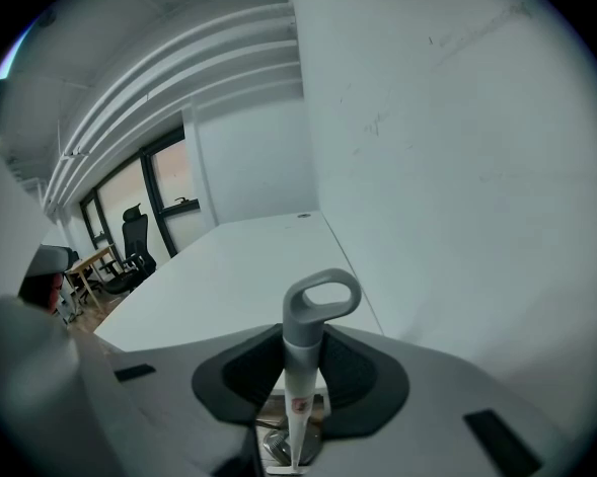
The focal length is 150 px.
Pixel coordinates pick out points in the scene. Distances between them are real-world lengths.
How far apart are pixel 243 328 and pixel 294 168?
123.7 cm

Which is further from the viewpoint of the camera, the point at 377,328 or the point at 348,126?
the point at 348,126

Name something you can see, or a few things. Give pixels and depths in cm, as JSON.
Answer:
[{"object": "broom", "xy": [301, 377], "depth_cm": 8.5}]

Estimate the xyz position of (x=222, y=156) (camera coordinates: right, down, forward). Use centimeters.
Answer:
(-65.6, -71.7, 117.4)

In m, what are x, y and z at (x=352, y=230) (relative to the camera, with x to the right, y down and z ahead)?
(0.102, -0.016, 0.281)

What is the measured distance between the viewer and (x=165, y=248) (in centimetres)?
180.9

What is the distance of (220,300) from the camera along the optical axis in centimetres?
26.2

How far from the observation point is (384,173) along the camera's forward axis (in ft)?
0.453

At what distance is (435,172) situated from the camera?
0.073 metres

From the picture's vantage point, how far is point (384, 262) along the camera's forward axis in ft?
0.527

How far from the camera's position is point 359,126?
0.173 meters

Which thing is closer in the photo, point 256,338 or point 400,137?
point 256,338

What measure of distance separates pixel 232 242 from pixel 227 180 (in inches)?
37.68

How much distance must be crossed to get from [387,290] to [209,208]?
5.014 feet

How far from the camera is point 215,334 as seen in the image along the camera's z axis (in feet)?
0.621

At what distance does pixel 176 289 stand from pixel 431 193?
473 mm

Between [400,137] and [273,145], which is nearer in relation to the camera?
[400,137]

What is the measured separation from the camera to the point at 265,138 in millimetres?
1120
